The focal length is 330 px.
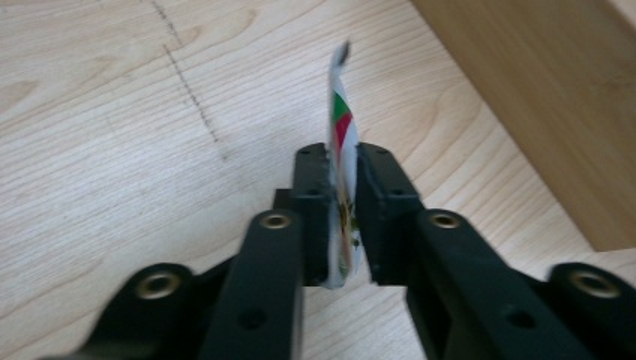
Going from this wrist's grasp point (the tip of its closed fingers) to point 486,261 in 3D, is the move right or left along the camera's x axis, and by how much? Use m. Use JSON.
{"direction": "right", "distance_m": 0.027}

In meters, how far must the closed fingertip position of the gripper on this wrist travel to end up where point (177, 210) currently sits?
0.08

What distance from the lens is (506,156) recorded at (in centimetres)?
18.0

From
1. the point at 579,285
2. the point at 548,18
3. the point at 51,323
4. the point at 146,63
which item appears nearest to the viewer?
the point at 579,285

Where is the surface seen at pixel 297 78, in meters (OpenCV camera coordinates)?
(-0.011, -0.055, 0.177)

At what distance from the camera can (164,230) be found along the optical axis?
0.14 meters

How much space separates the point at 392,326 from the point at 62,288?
13.6 cm

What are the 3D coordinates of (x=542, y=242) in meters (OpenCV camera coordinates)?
(0.116, 0.032, 0.167)

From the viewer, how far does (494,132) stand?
184 millimetres

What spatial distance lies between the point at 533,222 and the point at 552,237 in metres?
0.01

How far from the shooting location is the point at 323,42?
188 millimetres

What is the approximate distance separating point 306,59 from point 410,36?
6.9 cm

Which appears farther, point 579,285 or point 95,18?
point 95,18

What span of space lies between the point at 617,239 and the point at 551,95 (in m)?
0.08

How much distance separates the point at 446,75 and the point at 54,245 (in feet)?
0.70

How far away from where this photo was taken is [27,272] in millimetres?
128

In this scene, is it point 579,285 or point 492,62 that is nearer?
point 579,285

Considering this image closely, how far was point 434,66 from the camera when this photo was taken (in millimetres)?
195

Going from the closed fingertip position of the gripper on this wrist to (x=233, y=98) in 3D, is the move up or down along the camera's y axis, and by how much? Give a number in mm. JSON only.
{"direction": "up", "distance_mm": 37}

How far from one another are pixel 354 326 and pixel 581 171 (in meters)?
0.13

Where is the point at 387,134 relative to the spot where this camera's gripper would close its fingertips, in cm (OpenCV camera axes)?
(3.2, -2.0, 6.5)

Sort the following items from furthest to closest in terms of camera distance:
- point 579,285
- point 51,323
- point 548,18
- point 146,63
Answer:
point 146,63
point 548,18
point 51,323
point 579,285

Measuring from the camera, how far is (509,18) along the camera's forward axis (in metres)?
0.16

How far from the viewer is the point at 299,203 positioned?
0.08 meters

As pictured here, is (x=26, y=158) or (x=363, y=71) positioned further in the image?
(x=363, y=71)

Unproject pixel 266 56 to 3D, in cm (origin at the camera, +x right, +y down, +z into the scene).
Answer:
(-2.9, -6.8, 17.9)

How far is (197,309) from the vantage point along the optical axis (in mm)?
60
